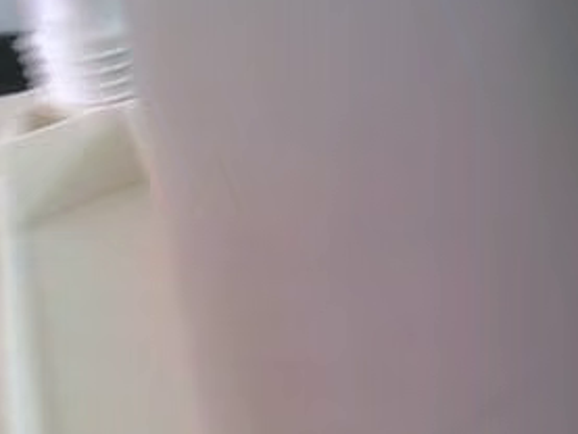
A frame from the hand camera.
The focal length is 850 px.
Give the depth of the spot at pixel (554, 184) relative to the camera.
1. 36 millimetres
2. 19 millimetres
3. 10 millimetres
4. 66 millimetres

4

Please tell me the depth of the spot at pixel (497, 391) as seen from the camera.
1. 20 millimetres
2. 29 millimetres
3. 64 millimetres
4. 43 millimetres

3

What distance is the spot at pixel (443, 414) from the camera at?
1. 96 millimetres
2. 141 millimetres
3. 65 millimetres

3

